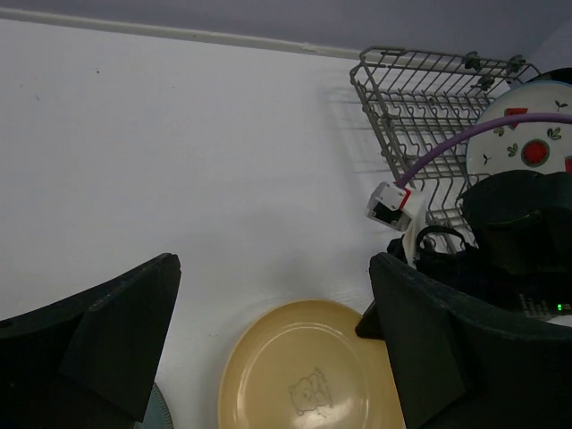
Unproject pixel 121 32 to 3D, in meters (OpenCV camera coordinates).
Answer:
(-0.257, -0.286, 0.530)

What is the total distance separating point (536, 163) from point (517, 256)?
0.360m

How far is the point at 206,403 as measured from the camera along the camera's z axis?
33.9 centimetres

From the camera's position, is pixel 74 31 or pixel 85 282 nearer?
pixel 85 282

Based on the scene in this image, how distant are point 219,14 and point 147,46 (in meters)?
0.134

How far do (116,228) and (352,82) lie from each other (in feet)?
1.327

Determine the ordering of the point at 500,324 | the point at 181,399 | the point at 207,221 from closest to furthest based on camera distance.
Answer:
the point at 500,324 → the point at 181,399 → the point at 207,221

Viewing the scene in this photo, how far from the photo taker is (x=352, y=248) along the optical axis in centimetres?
46.8

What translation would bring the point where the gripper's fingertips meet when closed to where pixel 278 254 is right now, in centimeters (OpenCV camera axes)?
(-0.7, 2.7, 28.3)

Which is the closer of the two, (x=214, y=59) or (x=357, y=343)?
(x=357, y=343)

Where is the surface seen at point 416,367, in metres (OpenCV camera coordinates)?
(0.037, 0.042, 0.099)

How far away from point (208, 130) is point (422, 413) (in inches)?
17.91

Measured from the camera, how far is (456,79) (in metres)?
0.731

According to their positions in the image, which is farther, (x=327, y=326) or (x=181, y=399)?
(x=327, y=326)

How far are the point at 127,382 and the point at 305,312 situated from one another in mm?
298

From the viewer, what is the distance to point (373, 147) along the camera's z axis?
573 mm

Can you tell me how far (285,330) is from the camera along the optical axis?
386 mm

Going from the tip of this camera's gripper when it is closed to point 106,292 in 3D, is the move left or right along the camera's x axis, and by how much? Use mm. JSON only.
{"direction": "left", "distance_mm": 45}

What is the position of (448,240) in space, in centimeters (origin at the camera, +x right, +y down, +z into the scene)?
(23.9, 3.2, 52.0)

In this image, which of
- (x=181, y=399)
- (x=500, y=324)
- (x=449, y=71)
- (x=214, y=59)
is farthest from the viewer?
(x=449, y=71)

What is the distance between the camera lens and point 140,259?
0.381 meters

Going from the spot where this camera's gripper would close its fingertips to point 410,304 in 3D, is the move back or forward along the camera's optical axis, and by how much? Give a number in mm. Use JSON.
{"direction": "back", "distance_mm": 46}

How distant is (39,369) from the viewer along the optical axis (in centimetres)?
6.7

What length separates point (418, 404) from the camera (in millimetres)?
98

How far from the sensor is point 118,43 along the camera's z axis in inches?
20.03

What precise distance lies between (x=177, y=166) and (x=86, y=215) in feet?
0.396

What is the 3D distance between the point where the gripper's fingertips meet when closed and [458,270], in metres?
0.212
